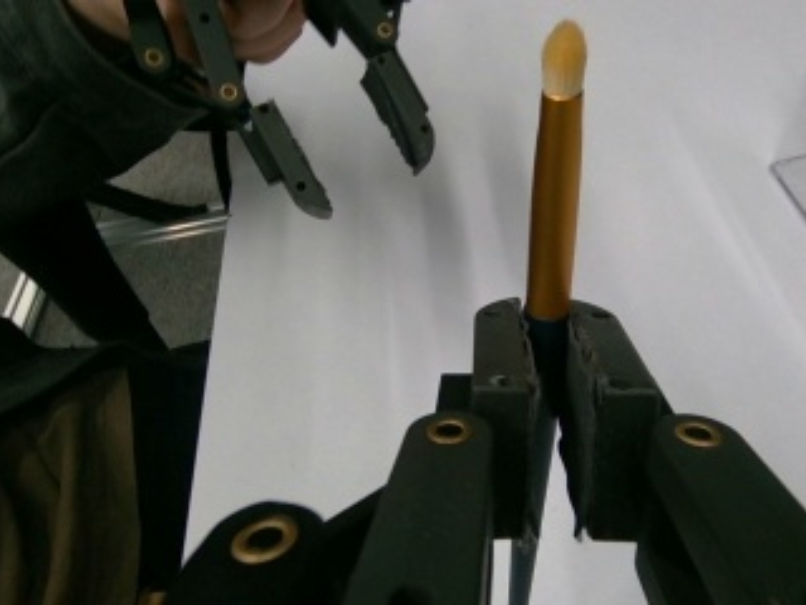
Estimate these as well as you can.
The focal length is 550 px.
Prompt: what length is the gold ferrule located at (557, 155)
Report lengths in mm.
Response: 35

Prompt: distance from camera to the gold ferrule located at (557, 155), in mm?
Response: 82

